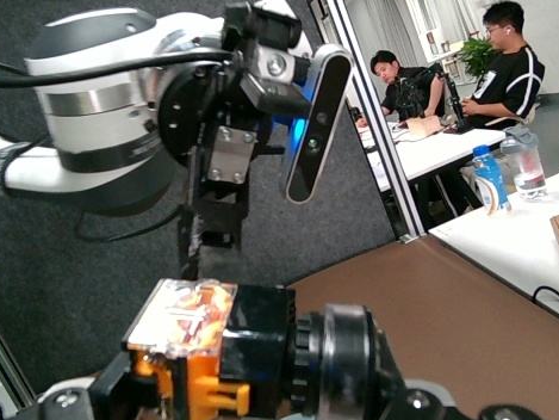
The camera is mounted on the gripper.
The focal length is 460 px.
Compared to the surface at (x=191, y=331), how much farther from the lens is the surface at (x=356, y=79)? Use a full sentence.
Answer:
From the camera, the surface at (x=356, y=79) is more distant than the surface at (x=191, y=331) by 1.13 meters.
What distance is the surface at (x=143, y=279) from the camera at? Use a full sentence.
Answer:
The distance from the camera to the surface at (x=143, y=279) is 1.33 meters.
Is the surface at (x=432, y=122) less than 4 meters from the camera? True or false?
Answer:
true
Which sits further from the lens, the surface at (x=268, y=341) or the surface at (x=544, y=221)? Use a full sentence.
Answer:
Between the surface at (x=544, y=221) and the surface at (x=268, y=341), the one lying at greater depth is the surface at (x=544, y=221).
